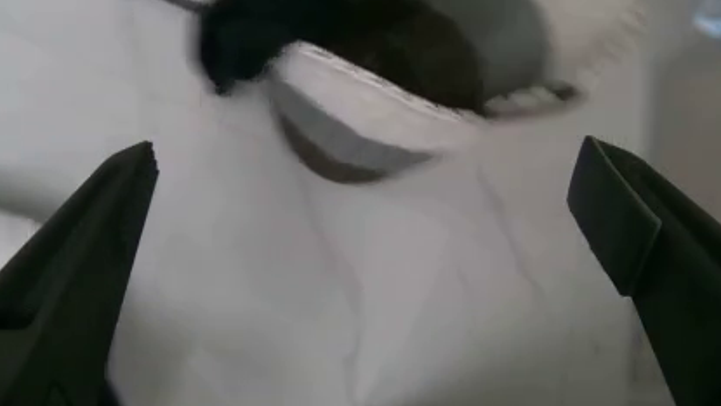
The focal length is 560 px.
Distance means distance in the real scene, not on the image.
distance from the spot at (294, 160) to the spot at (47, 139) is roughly 16.3 in
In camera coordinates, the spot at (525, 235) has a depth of 46.9 in.
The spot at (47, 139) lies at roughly 34.1 in from the camera.
